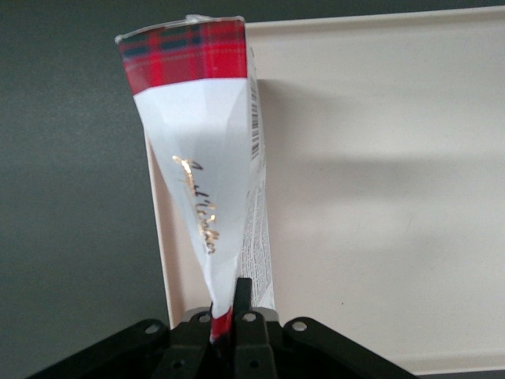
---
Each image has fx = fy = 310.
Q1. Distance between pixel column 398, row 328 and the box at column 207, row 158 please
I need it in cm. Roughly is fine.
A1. 23

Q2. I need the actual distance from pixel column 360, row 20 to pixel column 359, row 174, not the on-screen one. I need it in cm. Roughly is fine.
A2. 10

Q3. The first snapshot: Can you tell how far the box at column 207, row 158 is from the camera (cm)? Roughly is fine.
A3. 10

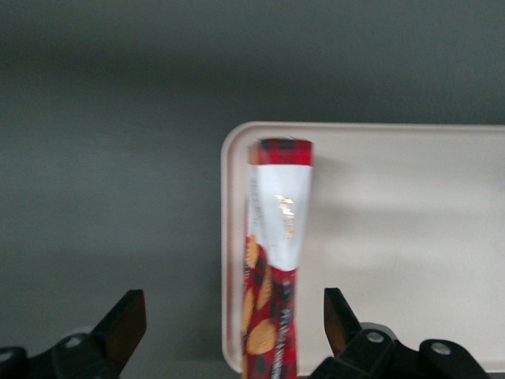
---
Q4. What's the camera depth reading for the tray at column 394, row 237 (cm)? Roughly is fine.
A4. 33

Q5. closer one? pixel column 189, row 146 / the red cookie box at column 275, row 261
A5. red cookie box at column 275, row 261

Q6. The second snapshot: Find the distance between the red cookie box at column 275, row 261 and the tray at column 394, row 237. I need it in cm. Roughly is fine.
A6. 17

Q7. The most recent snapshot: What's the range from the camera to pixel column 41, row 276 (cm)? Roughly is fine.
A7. 31

